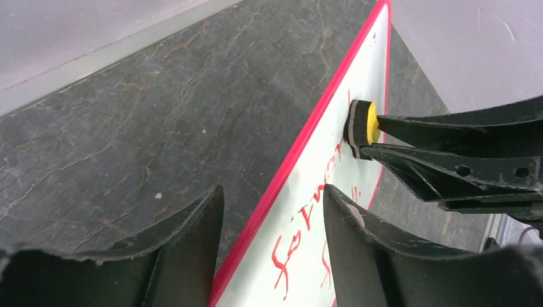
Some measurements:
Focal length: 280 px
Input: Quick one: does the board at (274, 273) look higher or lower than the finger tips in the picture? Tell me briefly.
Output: The board at (274, 273) is lower in the picture.
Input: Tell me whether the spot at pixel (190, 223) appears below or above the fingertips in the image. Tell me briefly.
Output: In the image, the spot at pixel (190, 223) is below the fingertips.
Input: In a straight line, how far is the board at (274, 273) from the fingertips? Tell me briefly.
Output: The Euclidean distance from the gripper fingertips to the board at (274, 273) is 5.9cm.
